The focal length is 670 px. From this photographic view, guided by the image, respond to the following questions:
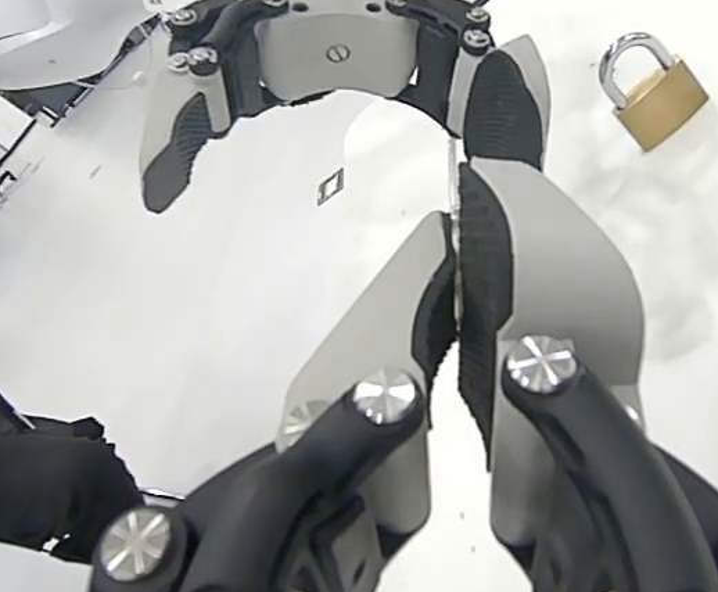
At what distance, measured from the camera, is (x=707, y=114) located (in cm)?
32.4

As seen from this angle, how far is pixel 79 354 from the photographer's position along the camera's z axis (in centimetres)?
347.4

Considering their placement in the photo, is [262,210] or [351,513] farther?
[262,210]

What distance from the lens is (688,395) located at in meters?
0.258

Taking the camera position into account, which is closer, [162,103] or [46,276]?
[162,103]

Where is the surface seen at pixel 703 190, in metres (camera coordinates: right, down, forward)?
(0.170, -0.050, 0.302)

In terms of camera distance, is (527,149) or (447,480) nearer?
(527,149)

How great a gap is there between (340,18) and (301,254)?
7.572 ft

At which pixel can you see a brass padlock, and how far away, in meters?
[654, 89], 0.324 meters

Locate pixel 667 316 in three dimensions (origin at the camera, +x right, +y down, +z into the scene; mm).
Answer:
(139, 10, 284)

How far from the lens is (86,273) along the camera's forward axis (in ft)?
13.344

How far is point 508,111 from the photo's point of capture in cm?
20.8

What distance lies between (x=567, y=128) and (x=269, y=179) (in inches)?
110.35

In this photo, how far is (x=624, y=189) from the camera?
343 mm

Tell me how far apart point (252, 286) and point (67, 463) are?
4.512ft

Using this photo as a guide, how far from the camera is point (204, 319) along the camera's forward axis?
9.127 ft

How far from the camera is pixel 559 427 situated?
0.262 ft

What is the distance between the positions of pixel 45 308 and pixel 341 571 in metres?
4.488
